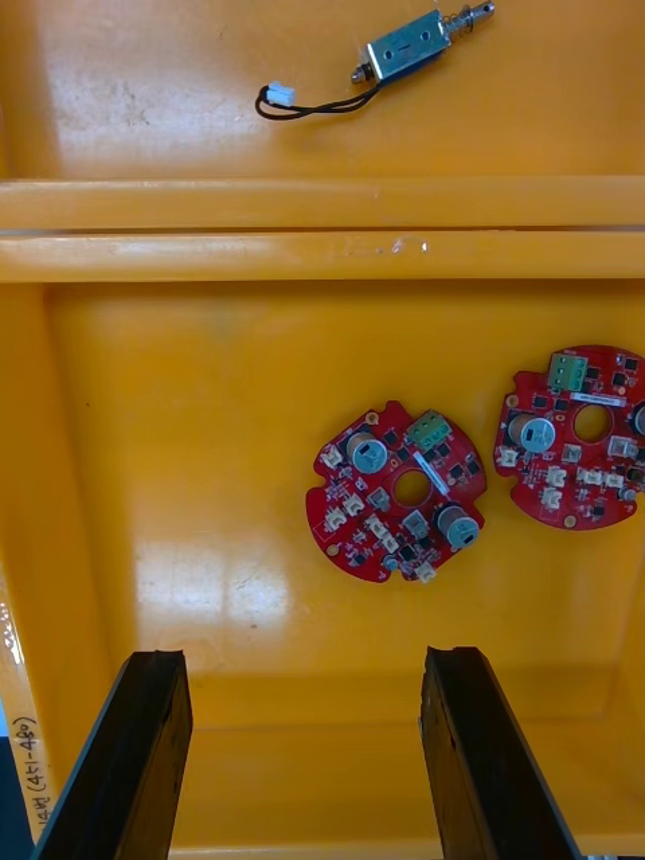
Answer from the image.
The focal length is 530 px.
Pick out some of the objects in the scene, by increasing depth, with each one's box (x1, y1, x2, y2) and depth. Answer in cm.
1. yellow plastic bin: [0, 0, 645, 860], 23.9 cm
2. red circuit board: [494, 345, 645, 531], 25.8 cm
3. red circuit board: [306, 400, 486, 583], 26.4 cm

